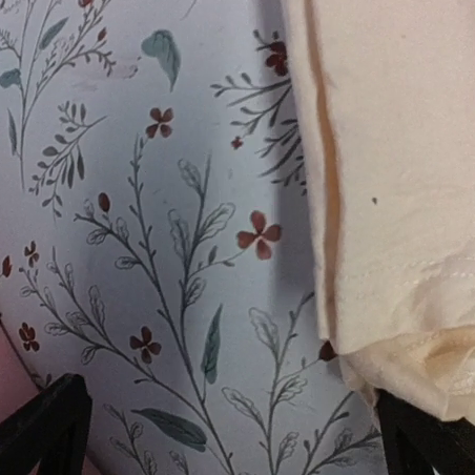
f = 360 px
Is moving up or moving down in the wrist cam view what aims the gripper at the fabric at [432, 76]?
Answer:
up
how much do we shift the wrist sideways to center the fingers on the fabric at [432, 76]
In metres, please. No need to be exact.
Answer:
0.05 m right
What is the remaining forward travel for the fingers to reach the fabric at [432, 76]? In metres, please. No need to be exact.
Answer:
0.03 m
